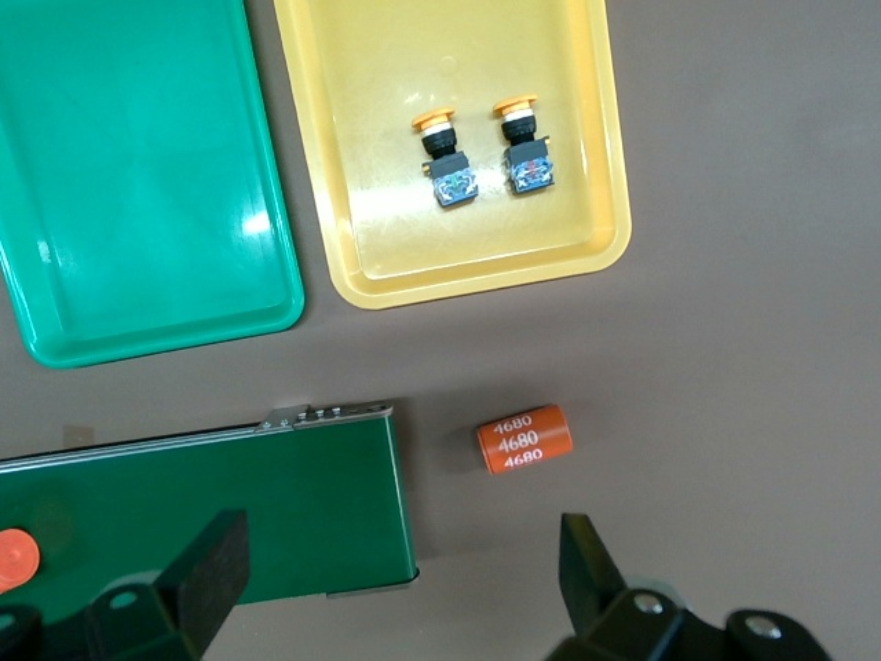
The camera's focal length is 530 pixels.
### Is it more than 10 cm in a straight line from the gripper's fingertips to the orange cylinder seen at column 525, row 439?
Yes

### the move from the orange cylinder seen at column 525, row 439 to the yellow tray seen at column 375, row 62 in camera left/right, up/down, forward/back?
13.2 cm left, 33.0 cm up, 1.6 cm back

### In the image, should the green tray seen at column 145, row 233 move up or down to reach the yellow tray seen at column 375, row 62?
Up

### Toward which side of the frame must the green tray seen at column 145, row 233 be moved to get to the yellow tray seen at column 375, row 62? Say left or right.
Right

